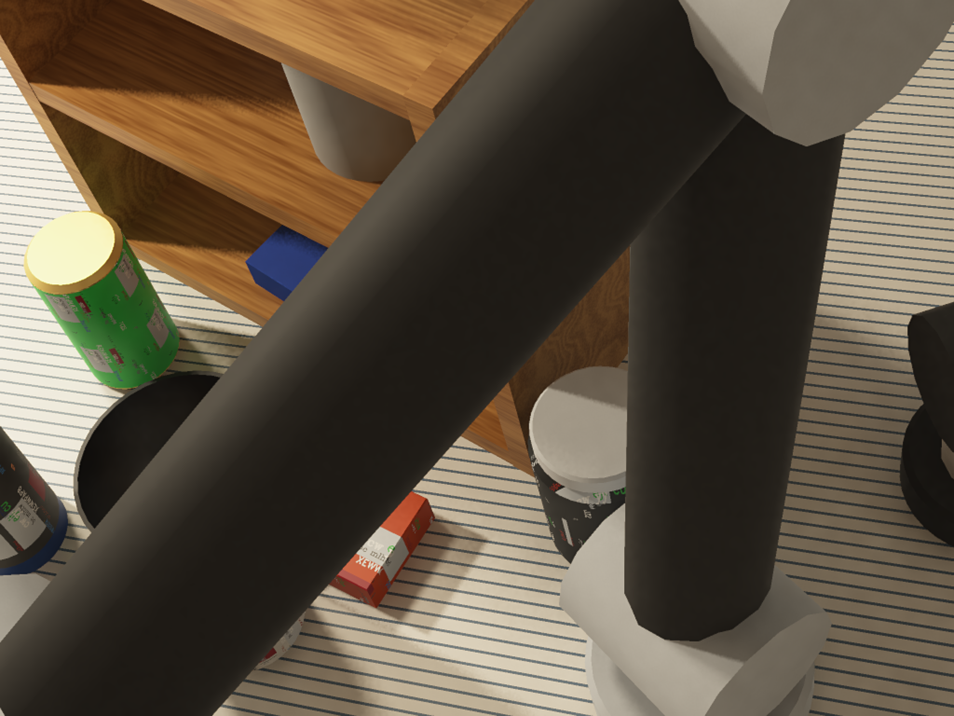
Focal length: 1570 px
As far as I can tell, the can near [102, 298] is 100.3 centimeters from the camera.
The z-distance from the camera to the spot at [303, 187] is 92.0 centimeters.
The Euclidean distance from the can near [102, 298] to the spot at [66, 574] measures 49.0 centimeters.
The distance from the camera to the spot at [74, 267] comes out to 99.5 centimeters.
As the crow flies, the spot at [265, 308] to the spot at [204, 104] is 16.9 centimeters.
